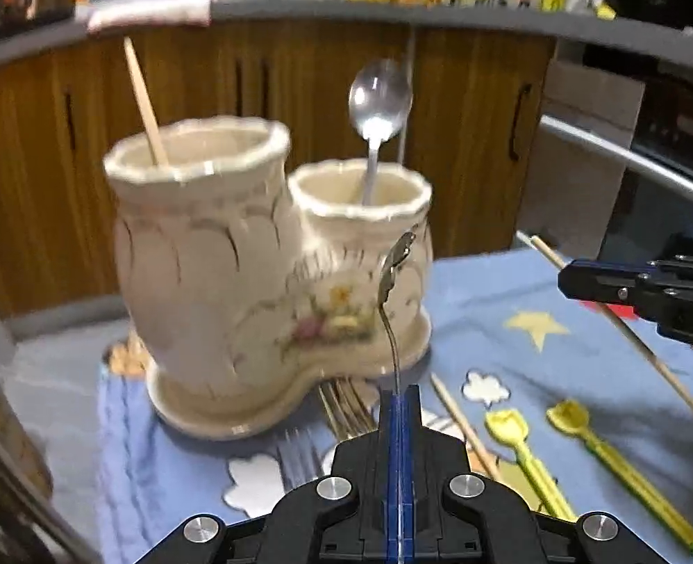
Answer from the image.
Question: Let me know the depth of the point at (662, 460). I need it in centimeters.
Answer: It's about 19.7 cm away.

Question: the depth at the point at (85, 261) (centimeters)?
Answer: Around 95.5 cm.

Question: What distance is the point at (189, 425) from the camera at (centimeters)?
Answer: 20.4 cm, roughly.

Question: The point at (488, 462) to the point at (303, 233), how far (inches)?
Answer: Just about 6.1 in.

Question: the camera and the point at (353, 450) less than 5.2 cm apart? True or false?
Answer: false

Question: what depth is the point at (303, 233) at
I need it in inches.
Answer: That's 7.9 in.

